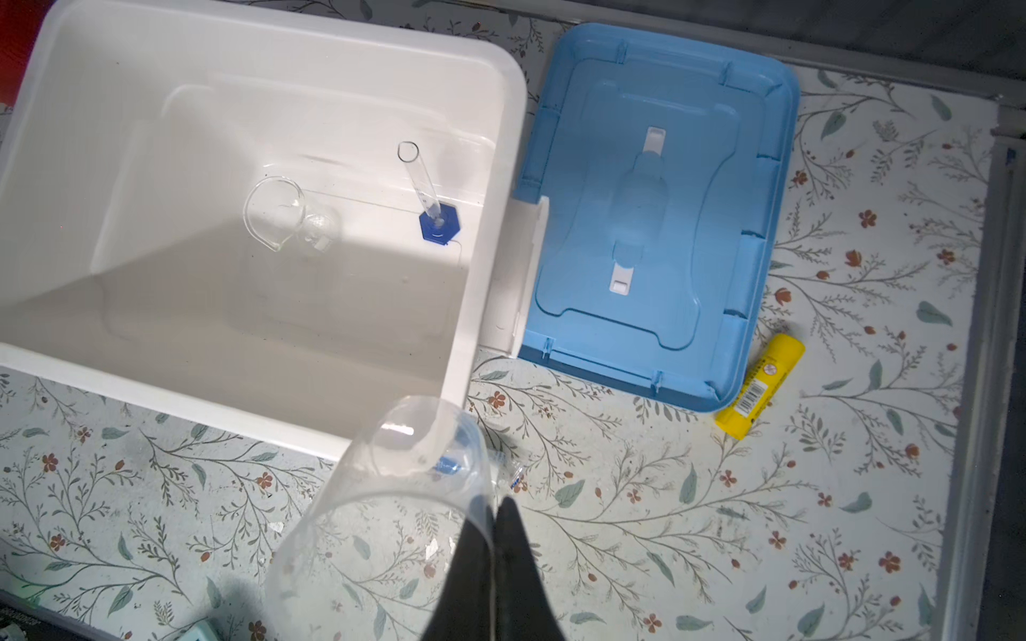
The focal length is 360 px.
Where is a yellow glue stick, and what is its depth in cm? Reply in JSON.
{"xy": [767, 375], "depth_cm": 31.7}
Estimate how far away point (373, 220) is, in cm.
38.5
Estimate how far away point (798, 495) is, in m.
0.326
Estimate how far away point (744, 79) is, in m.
0.364
